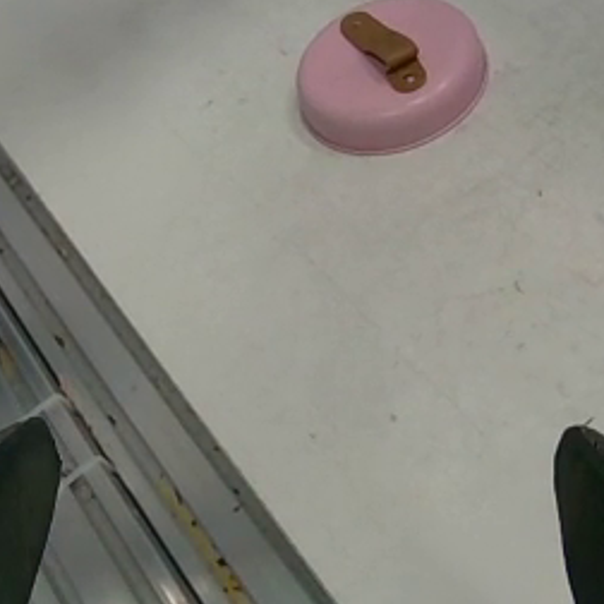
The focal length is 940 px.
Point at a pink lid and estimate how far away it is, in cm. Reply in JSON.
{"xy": [367, 104], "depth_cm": 50.7}
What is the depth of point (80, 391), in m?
0.49
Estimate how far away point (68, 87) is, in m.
0.63
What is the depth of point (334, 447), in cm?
42.6
